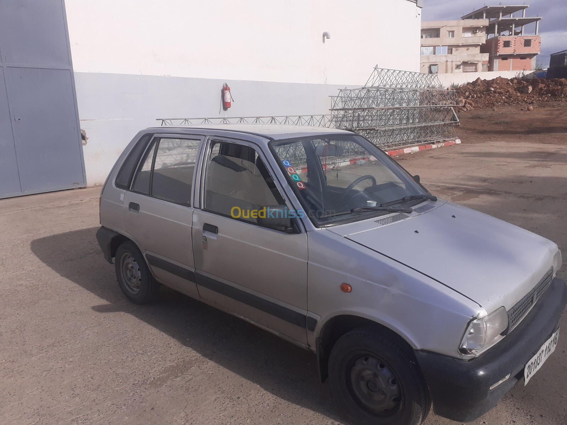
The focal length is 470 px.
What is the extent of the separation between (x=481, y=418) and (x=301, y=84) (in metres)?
12.5

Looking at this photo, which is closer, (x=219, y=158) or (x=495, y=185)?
(x=219, y=158)

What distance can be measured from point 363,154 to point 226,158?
4.18 ft

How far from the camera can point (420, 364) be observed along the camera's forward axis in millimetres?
2336

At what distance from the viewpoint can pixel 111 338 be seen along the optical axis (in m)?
3.83

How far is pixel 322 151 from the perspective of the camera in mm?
3633

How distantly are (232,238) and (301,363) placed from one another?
1078 millimetres

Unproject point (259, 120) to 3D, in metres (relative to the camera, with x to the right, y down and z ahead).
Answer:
(-0.68, -2.59, 13.12)

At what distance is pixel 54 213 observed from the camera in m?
8.25

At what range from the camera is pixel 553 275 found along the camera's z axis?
3.10 m

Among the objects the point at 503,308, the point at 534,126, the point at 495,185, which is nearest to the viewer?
the point at 503,308

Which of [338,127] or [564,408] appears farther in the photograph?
[338,127]

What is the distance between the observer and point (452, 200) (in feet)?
27.3

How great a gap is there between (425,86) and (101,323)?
17.4 metres

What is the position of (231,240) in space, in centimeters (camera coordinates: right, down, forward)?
(-36, 20, 324)

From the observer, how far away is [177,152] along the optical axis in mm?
3926

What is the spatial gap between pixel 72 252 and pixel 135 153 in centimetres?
245

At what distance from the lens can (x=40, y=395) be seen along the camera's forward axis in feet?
10.2

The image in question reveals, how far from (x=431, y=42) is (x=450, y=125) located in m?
47.0

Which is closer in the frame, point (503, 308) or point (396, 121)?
point (503, 308)

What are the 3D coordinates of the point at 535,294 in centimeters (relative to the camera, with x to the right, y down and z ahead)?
(150, 49, 276)

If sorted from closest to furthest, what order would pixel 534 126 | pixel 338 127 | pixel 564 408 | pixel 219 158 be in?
pixel 564 408 → pixel 219 158 → pixel 338 127 → pixel 534 126

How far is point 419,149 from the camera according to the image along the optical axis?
16578 millimetres
